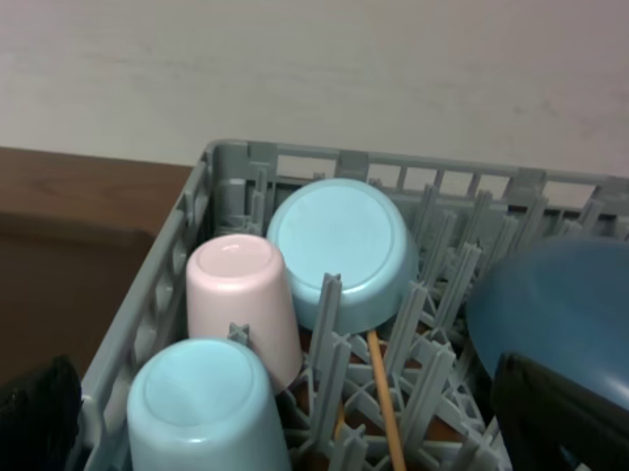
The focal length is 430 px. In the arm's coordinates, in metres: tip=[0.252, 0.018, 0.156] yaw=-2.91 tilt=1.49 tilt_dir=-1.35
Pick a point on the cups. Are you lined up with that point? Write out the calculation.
Cups: at (241, 308)
Spot straight below the gripper: below the picture
Error right in the picture ≈ -0.015 m
Error up in the picture ≈ 0.115 m
Picture right, in the arm's axes = (cos(yaw), sin(yaw)) = (cos(-2.91), sin(-2.91)) = (-0.973, -0.230)
Picture up, in the arm's axes = (-sin(yaw), cos(yaw)) = (0.230, -0.973)
Move = error right × picture right + error up × picture up = -0.015 × (-0.973, -0.230) + 0.115 × (0.230, -0.973) = (0.041, -0.108) m
Goal = tip + move = (0.252, 0.018) + (0.041, -0.108) = (0.293, -0.090) m
Distance to move = √(0.041² + (-0.108)²) = 0.116 m
Lined up (within 0.02 m)? 0.116 ≥ 0.02, so no
